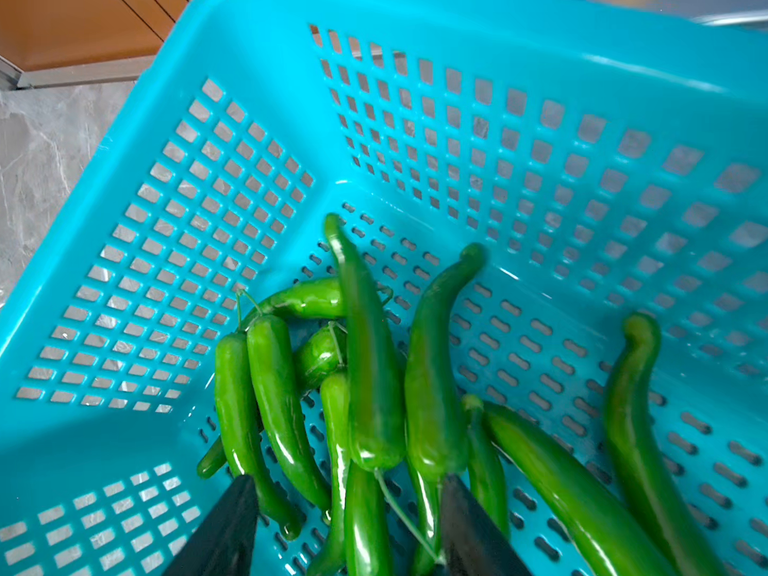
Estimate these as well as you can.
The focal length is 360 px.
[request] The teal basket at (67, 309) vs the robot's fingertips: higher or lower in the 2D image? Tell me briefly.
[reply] The teal basket at (67, 309) is higher in the 2D image.
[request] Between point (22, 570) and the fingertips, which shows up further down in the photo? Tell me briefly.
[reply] Point (22, 570) is further down in the photo.
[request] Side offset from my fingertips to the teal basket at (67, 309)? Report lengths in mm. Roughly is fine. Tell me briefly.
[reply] 133 mm left or so.
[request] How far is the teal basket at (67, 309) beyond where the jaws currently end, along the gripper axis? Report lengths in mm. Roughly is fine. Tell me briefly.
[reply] 84 mm ahead.
